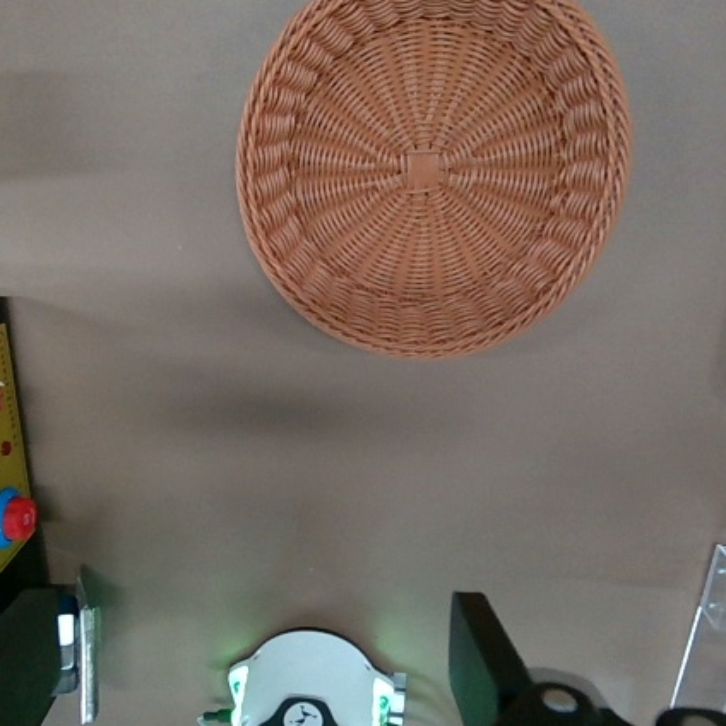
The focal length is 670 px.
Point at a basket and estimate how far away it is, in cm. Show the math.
Position in the image: (435, 130)
Endpoints: (237, 163), (627, 163)
Apparent size = 627 - 237 = 390 px
Physical size ≈ 28.9 cm
Depth = focal length · physical size / apparent size = 670 · 28.9 / 390 = 49.6 cm
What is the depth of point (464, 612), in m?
0.135
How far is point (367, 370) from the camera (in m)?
0.618
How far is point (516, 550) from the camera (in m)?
0.673
